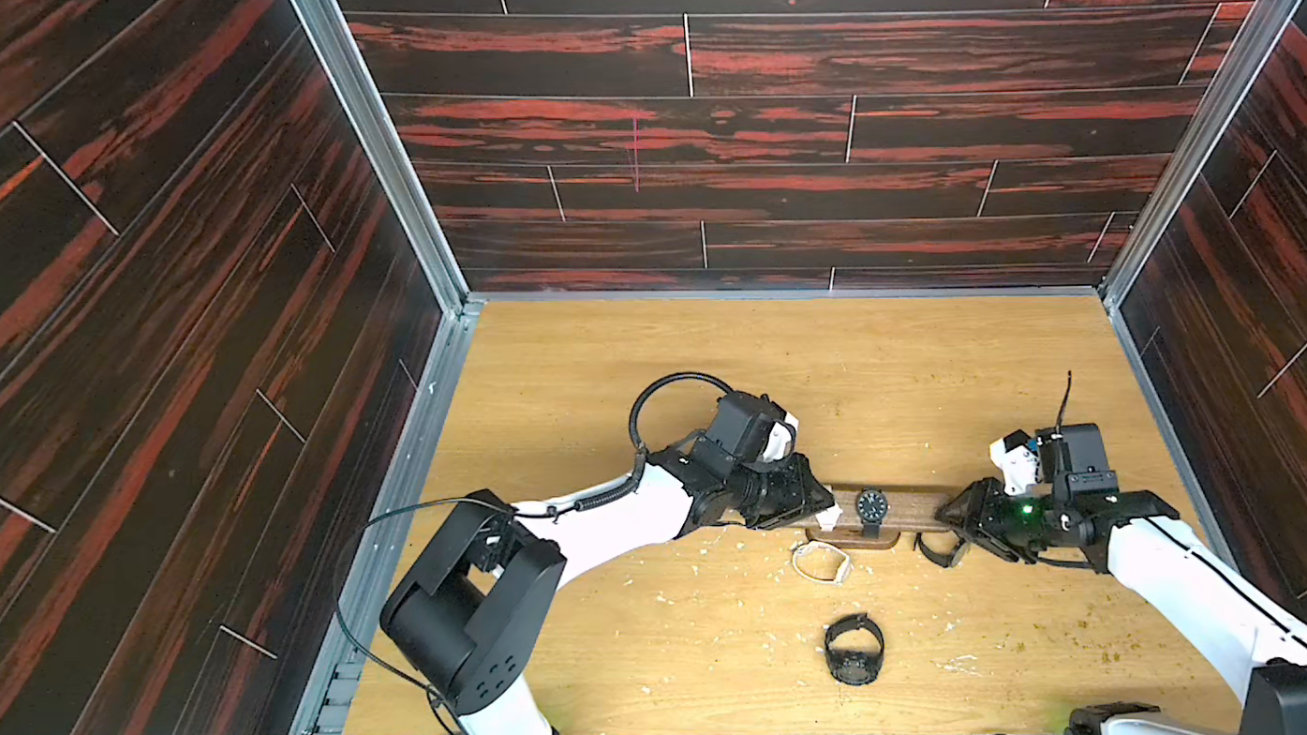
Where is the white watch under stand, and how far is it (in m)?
(844, 572), 0.880 m
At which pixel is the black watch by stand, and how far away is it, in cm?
(919, 542), 92.4 cm
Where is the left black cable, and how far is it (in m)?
(660, 377), 0.865 m
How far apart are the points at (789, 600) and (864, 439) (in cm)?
27.2
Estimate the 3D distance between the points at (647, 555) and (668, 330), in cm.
40.1
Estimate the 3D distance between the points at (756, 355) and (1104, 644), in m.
0.632
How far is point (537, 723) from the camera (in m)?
0.625
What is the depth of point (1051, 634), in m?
0.858
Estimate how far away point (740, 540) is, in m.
0.934
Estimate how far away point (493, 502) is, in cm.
50.1
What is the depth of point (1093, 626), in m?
0.865
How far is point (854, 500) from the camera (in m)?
0.882
